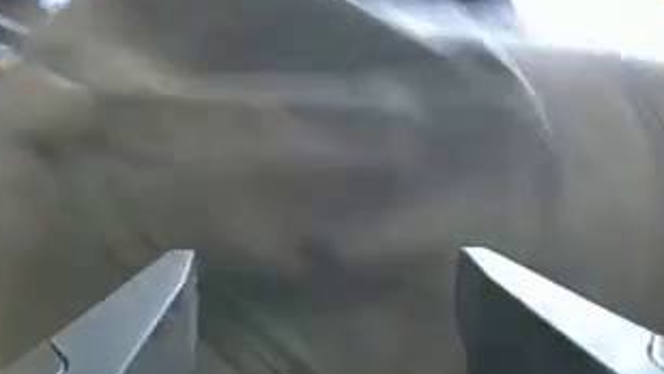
Tell me which of the surface at (660,357) and the surface at (295,44) sits nearer to the lens. surface at (660,357)
Say which is nearer to the lens: the surface at (80,364) or the surface at (316,248). surface at (80,364)
So how far is the surface at (660,357) from the surface at (542,216)? (Unit: mm) Just the number. 114
Give me the direct distance from the surface at (316,248) to the surface at (256,160). (Unit: mm) Just the number. 25
Estimate the camera's range to the surface at (542,216). (Unit: mm) Just the number. 184
